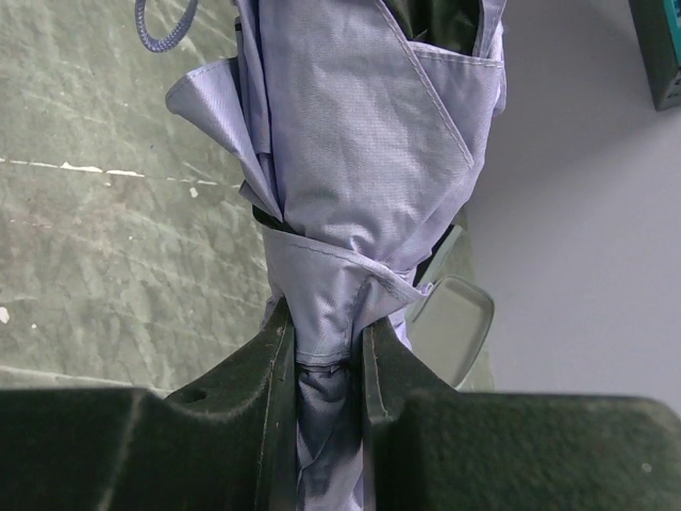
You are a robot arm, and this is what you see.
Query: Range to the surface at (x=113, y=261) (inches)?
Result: 11.5
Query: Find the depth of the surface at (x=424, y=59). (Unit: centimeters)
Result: 10.5
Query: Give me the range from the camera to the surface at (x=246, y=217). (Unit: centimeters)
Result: 37.5
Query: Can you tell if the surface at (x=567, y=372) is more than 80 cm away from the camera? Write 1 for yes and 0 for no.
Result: 0
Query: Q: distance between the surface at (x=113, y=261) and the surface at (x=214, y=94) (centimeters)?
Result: 21.8
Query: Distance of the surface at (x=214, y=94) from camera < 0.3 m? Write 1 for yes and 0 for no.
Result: 1
